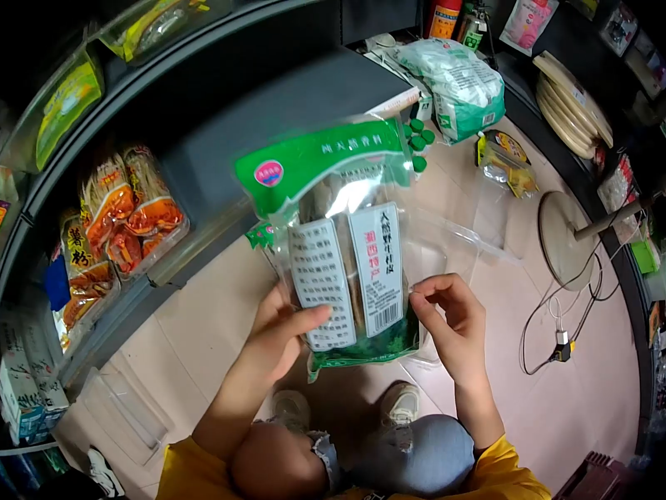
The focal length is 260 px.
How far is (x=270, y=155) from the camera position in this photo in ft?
0.571

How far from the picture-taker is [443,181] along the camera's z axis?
740 millimetres

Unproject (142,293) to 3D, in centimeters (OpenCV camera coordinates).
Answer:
(-45.4, 10.4, 48.3)

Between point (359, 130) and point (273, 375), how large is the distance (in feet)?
0.739

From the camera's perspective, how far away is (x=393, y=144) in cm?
18.2

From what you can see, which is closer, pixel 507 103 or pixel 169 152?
pixel 169 152

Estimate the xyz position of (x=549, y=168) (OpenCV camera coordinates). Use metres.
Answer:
(0.924, -0.340, 0.754)

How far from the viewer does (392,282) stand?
208mm

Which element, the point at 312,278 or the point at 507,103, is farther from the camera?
the point at 507,103

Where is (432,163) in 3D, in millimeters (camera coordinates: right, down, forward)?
(325, -279, 761)

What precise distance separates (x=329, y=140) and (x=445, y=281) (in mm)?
153

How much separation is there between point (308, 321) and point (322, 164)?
11.6 centimetres

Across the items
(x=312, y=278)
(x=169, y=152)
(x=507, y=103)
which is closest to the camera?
(x=312, y=278)

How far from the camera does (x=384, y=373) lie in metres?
0.575

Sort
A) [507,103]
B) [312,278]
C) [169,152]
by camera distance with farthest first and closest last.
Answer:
[507,103], [169,152], [312,278]

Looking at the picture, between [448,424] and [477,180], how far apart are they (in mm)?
754

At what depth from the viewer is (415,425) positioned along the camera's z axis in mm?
242

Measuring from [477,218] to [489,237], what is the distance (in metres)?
0.068

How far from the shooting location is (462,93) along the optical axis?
60.4 centimetres

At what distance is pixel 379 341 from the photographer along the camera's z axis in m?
0.224

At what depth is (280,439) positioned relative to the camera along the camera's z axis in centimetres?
22.9

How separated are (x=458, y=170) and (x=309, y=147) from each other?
75.1 cm
